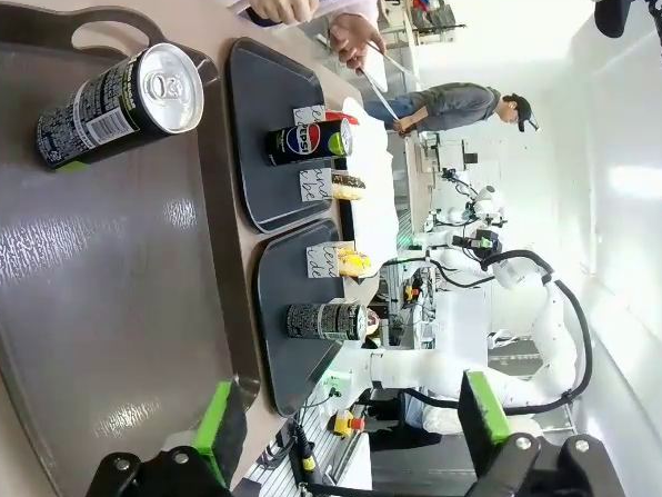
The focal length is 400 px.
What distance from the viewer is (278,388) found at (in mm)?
541

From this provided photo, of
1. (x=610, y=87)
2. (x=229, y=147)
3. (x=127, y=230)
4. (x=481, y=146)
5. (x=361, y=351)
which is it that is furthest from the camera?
(x=481, y=146)

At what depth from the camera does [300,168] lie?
650mm

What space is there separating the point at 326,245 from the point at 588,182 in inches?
122.50

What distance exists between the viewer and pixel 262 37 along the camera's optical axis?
1.768 feet

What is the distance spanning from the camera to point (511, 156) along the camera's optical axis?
11.608 ft

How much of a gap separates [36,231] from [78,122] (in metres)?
0.09

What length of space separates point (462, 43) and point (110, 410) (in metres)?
3.78

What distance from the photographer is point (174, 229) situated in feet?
1.18

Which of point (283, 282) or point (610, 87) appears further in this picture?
point (610, 87)

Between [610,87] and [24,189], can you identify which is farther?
[610,87]

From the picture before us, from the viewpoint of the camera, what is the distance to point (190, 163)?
38.5cm

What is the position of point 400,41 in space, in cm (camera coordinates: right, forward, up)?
(58.6, 304.2, 172.8)

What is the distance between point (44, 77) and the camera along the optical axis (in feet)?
0.71

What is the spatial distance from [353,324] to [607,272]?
2.95 m

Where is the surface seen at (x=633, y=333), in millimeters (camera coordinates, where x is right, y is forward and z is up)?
(2061, 2149, -559)

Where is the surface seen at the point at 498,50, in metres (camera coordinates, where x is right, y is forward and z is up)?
(1.493, 3.084, 1.762)

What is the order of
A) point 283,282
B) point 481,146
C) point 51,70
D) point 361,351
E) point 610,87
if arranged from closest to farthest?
point 51,70 < point 283,282 < point 361,351 < point 610,87 < point 481,146

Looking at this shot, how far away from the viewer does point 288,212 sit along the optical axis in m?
0.60

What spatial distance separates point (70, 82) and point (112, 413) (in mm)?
257

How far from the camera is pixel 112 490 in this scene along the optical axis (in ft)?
0.23

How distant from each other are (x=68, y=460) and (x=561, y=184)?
156.55 inches

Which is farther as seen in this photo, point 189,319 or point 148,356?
point 189,319
